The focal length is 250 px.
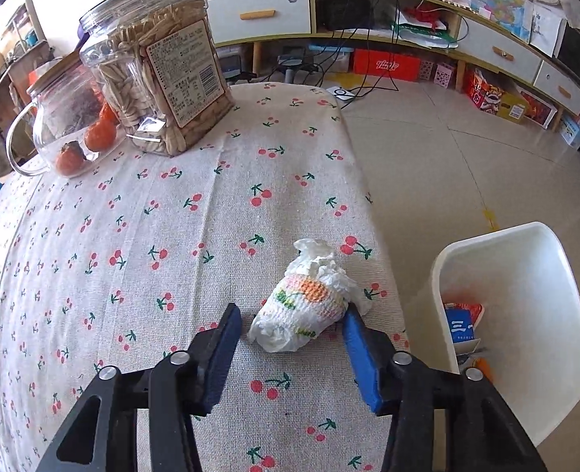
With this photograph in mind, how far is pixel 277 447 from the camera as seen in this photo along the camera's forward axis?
8.8 cm

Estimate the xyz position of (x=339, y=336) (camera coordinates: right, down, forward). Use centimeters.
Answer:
(2.5, 5.0, 11.7)

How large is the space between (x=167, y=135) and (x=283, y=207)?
0.113 m

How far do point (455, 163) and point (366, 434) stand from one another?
2.376 feet

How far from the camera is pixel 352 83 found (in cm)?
80.8

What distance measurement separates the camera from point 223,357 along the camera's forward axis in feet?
0.285

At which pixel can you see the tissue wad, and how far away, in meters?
(307,304), 0.102 meters

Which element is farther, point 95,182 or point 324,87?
point 324,87

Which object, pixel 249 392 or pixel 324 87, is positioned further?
pixel 324 87

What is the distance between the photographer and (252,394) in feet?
0.334

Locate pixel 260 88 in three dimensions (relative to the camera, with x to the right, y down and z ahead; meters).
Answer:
(-0.031, -0.154, 0.231)

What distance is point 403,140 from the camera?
0.635 m

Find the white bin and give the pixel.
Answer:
[539, 308]

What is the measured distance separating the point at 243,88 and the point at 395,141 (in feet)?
1.763

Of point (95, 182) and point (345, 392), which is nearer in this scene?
point (345, 392)

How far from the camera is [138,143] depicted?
0.192 metres

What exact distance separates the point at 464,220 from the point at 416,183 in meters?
0.149

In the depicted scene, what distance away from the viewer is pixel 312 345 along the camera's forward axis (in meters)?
0.115

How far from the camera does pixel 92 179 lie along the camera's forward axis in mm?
195
